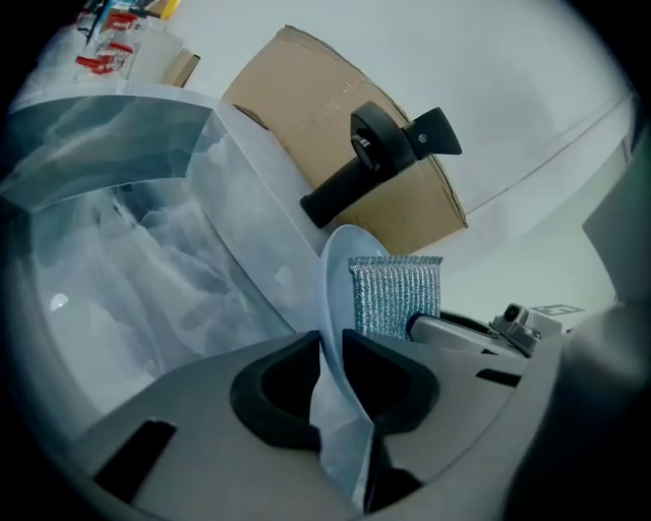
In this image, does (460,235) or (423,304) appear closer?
(423,304)

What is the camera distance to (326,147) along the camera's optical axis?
0.229m

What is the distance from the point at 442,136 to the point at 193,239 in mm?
305

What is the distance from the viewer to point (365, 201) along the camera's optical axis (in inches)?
9.77

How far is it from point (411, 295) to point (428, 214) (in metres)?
0.176

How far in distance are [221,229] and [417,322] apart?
0.266 meters

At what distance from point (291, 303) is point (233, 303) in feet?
0.263

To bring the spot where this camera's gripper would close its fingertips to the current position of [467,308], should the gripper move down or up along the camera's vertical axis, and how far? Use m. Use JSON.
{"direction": "down", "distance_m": 0.065}

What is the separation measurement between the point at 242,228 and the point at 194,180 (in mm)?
128

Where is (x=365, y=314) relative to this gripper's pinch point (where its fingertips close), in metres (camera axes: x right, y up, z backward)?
(0.026, 0.002, -0.022)

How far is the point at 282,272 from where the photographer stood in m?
0.190

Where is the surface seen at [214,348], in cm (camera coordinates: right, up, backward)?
(-13.2, -10.5, -13.9)

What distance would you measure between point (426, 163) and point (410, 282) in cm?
20.5

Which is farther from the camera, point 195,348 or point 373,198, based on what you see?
point 373,198

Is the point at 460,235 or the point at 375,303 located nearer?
the point at 375,303

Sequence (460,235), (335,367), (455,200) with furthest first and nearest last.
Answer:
1. (460,235)
2. (455,200)
3. (335,367)

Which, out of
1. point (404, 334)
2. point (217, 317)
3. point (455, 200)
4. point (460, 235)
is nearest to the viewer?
point (404, 334)

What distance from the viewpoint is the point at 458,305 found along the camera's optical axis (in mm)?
281

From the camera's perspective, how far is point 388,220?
249mm

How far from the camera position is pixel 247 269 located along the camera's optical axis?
8.36 inches

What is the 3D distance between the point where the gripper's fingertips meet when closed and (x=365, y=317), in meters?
0.034

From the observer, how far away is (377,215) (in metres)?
0.251

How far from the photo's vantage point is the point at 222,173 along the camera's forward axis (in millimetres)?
159

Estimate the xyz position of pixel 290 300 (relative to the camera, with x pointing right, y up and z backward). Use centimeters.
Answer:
(-5.3, -6.0, -20.8)

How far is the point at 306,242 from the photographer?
0.531 feet

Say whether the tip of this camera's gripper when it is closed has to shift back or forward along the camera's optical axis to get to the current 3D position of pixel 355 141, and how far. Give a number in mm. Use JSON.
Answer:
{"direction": "back", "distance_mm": 41}

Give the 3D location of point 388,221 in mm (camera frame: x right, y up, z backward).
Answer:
(103, 63, -250)
